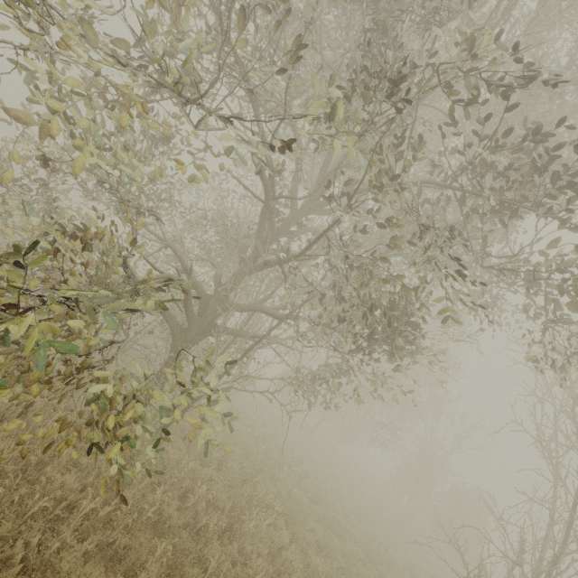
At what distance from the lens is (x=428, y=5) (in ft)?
14.9

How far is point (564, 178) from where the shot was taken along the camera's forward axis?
11.4 ft

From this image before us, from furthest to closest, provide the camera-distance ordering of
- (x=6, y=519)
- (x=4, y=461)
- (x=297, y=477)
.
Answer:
(x=297, y=477), (x=4, y=461), (x=6, y=519)

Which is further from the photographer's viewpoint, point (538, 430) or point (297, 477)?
point (297, 477)

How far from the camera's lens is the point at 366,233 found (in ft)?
16.9

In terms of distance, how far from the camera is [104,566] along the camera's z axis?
4.33m

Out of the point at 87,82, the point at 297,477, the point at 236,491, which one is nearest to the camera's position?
the point at 87,82

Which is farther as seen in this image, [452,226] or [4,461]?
[4,461]

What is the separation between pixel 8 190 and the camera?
6172mm

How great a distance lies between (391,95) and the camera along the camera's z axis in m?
3.46

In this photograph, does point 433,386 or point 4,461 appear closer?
point 4,461

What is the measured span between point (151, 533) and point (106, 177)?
6.30 m

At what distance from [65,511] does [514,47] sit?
26.8ft

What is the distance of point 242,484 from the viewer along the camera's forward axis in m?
9.52

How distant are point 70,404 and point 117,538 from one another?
319 centimetres

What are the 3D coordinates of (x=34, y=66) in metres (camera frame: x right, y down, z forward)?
(-2.29, -2.01, 2.61)

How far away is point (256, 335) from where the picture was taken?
8367 millimetres

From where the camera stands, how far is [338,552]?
30.4ft

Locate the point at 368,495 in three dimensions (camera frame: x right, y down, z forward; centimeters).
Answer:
(560, 1446, 2025)

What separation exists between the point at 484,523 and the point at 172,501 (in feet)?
86.0

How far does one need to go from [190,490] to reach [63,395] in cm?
520
